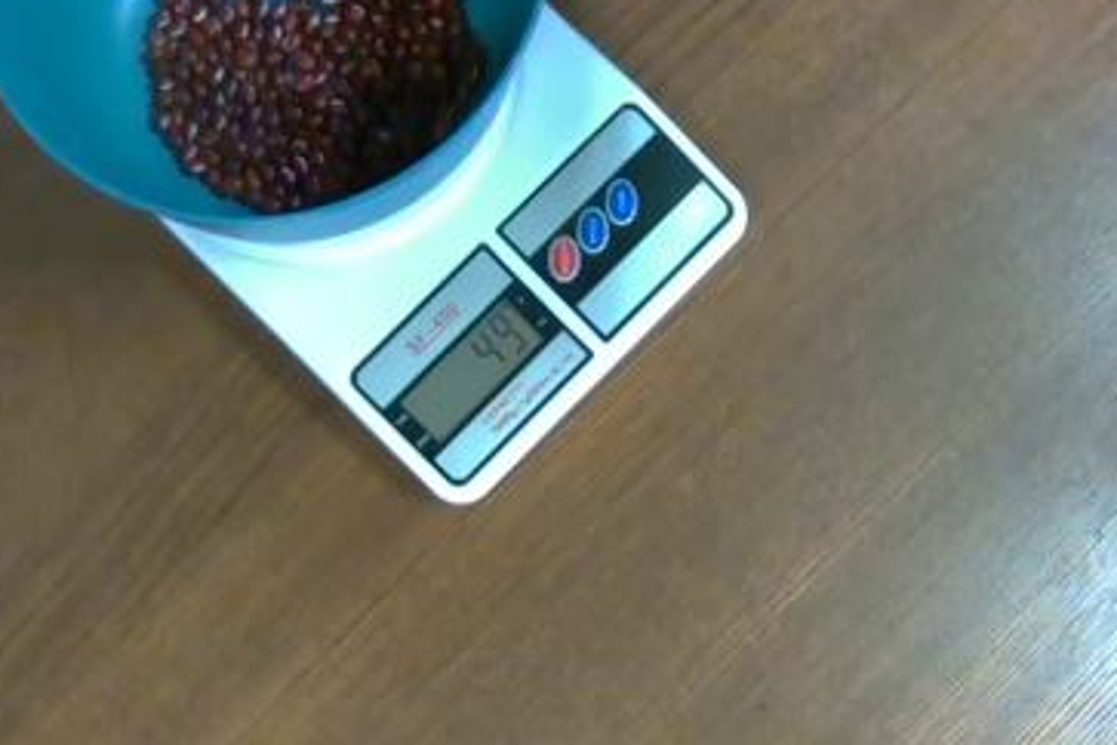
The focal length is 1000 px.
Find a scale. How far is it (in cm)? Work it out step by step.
Location: (466, 312)
Endpoints: (313, 372), (618, 67)
Size in the image = sqrt((618 - 313)^2 + (372 - 67)^2) = 431 px
Real size: about 15.4 cm
Depth = focal length * real size / size in the image = 1000 * 15.4 / 431 = 35.7 cm
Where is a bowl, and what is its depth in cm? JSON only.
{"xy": [60, 10], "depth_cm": 30.8}
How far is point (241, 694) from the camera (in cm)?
36.2
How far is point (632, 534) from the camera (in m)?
0.364
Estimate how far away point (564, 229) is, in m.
0.353
